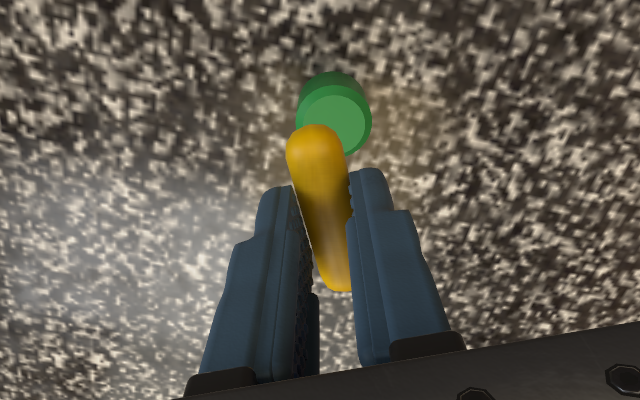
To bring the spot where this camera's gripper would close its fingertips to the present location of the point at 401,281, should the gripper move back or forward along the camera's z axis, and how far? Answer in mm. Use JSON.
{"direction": "back", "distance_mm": 60}

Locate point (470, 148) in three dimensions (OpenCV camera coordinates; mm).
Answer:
(91, -31, 283)

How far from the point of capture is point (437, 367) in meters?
0.063

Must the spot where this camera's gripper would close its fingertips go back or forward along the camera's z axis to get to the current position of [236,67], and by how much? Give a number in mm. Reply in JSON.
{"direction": "forward", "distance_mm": 106}

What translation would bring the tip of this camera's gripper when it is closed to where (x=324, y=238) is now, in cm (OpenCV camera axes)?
(-0.2, 0.8, -0.2)

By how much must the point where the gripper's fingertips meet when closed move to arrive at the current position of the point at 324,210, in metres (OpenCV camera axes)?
(-0.002, -0.002, -0.008)

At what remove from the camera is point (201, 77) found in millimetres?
262

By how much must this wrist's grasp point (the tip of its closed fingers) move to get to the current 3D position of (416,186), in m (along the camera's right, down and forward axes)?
(0.058, -0.013, 0.142)

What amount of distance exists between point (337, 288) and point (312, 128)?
2.24 inches

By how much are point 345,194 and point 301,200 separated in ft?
0.046

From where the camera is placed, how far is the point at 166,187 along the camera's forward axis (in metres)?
0.294

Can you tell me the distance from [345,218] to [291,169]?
23 mm

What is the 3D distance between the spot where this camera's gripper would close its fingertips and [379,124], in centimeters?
13.5

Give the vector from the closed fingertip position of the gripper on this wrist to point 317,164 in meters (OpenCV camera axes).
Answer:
(-0.004, -0.015, -0.015)

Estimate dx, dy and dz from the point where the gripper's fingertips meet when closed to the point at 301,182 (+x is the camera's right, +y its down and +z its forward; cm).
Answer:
(-0.9, -1.0, -1.1)

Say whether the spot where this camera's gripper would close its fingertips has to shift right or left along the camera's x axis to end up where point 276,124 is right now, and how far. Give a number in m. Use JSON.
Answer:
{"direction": "left", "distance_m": 0.029}

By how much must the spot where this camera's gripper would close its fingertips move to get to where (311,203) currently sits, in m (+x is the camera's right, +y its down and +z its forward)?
(-0.006, -0.004, -0.008)

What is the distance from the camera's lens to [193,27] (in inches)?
9.81

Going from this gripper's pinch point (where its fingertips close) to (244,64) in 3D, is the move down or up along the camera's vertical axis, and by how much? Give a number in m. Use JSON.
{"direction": "up", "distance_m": 0.080}

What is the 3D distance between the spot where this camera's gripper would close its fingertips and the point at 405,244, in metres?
0.051
